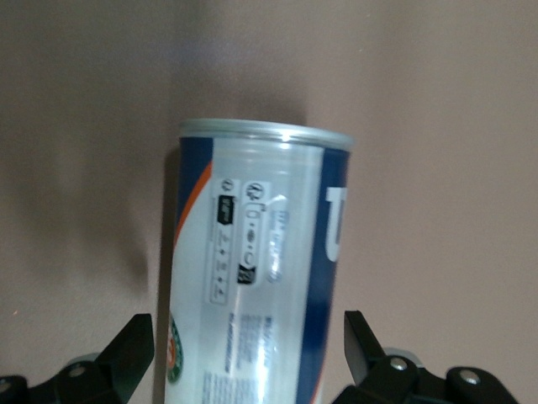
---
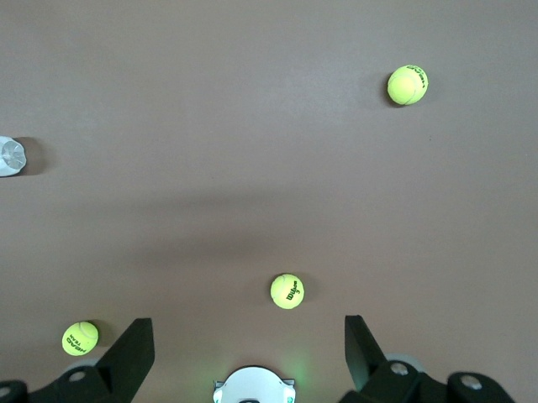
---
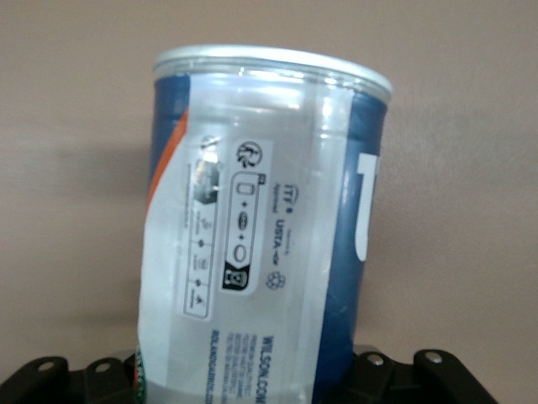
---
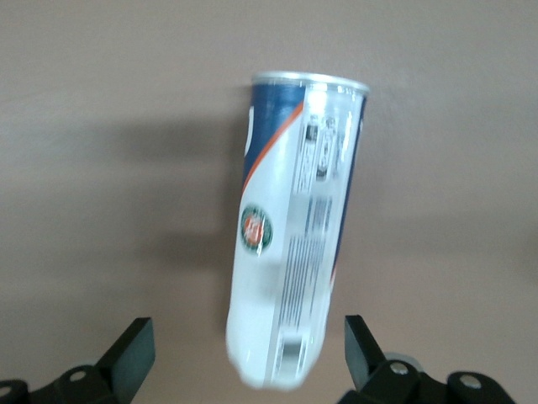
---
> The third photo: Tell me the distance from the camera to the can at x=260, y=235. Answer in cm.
7.8
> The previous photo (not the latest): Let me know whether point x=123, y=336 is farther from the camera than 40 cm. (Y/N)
N
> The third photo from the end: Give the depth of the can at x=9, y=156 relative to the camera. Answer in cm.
60.0
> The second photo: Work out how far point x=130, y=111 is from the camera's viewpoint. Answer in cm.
63.3
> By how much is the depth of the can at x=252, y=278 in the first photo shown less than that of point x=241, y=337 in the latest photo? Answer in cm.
9.5
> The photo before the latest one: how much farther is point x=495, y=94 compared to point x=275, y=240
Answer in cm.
8.7
